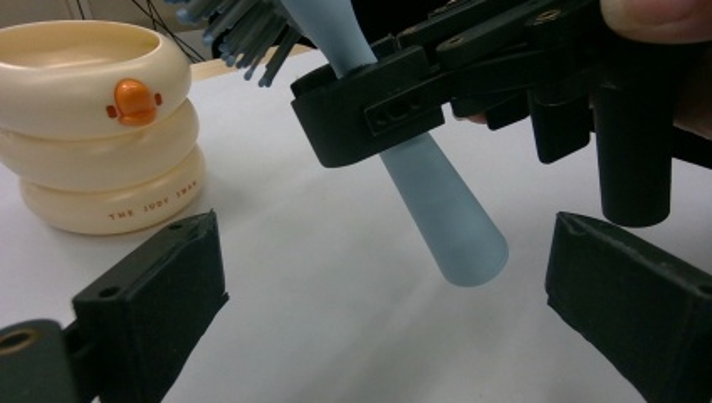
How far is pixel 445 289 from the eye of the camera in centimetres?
22.2

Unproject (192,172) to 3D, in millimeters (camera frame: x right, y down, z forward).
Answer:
(-105, -19, 234)

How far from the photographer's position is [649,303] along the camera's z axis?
0.067 metres

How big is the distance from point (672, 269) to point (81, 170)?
0.773ft

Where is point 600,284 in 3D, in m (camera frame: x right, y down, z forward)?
(0.053, 0.018, 0.078)

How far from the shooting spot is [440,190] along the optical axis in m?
0.120

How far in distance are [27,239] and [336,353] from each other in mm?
190

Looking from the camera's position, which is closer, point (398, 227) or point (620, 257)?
point (620, 257)

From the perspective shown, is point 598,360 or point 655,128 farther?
point 598,360

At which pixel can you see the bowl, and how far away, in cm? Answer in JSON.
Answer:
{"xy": [133, 99], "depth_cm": 17.3}

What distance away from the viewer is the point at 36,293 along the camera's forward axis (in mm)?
184

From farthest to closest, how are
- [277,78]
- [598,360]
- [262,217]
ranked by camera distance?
[277,78] → [262,217] → [598,360]

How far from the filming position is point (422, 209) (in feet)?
0.406

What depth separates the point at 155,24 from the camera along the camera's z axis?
1458 mm

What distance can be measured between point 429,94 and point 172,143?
0.167 meters

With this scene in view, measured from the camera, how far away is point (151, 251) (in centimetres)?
7.2

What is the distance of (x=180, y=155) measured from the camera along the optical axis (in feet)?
0.721

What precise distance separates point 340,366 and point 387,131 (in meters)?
0.125
